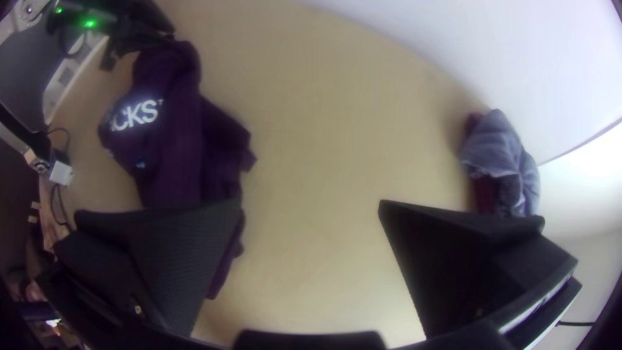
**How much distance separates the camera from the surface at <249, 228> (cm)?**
29.5

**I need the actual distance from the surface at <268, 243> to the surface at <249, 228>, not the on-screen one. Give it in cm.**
3.4

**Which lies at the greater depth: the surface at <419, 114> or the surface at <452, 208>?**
surface at <419, 114>

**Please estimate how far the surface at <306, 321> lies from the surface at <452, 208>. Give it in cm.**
29.7

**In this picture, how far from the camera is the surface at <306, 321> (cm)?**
25.2

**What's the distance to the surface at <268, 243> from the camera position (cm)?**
28.9

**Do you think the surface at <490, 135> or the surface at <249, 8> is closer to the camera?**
surface at <490, 135>

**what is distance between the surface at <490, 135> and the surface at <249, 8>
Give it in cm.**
58.4

